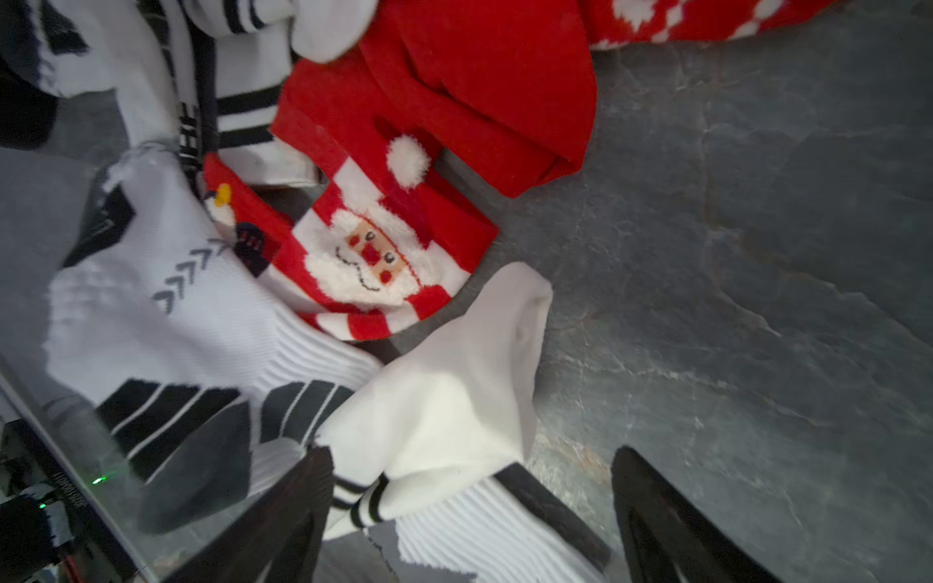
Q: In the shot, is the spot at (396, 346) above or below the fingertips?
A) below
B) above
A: B
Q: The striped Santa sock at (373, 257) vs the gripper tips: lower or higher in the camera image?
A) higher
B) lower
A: A
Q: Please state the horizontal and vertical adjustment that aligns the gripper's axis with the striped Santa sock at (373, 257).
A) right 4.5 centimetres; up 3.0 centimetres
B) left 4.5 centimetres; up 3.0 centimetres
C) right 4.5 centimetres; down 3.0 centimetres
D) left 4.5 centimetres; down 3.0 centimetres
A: B
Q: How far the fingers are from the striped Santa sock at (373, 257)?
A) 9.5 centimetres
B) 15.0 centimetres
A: A
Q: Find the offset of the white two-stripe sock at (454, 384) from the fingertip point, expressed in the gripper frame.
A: left 0.6 centimetres; up 0.3 centimetres; forward 3.0 centimetres
